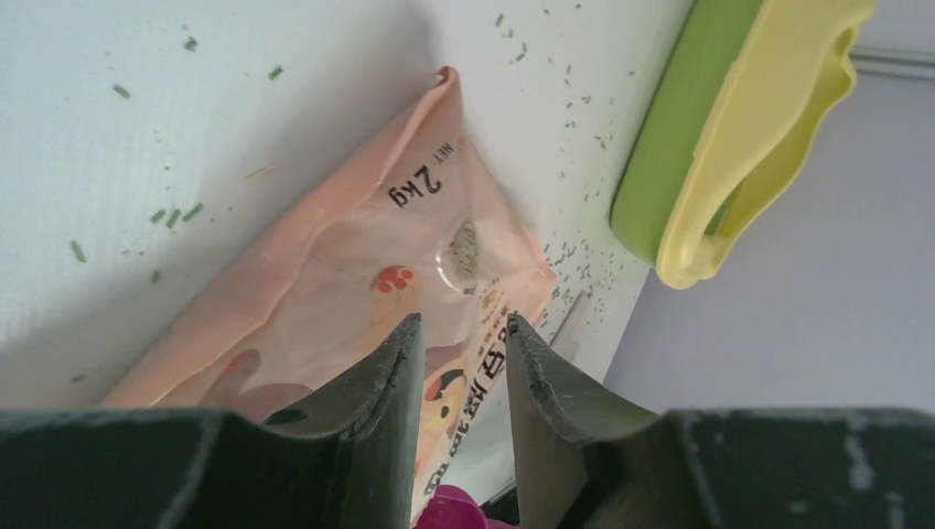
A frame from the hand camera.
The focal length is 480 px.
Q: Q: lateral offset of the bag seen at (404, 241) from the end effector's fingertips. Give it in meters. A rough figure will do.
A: Should be 0.03 m to the left.
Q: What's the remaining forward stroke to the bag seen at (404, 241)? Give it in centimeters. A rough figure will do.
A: Approx. 8 cm.
